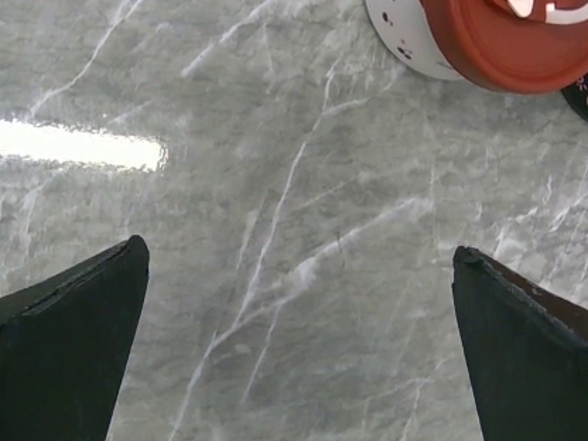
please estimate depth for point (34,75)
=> 28.6 cm
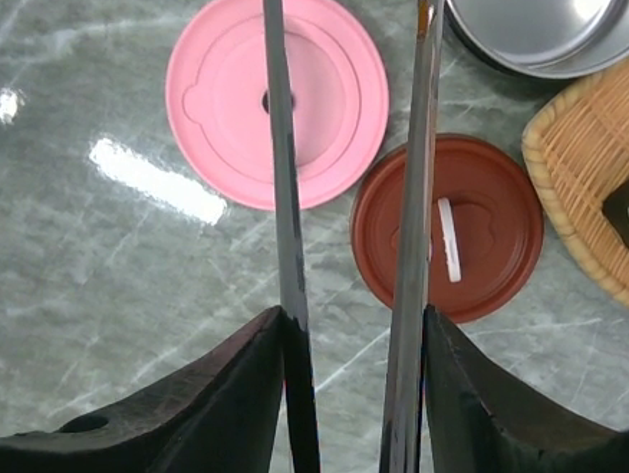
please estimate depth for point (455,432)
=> 8.5 cm
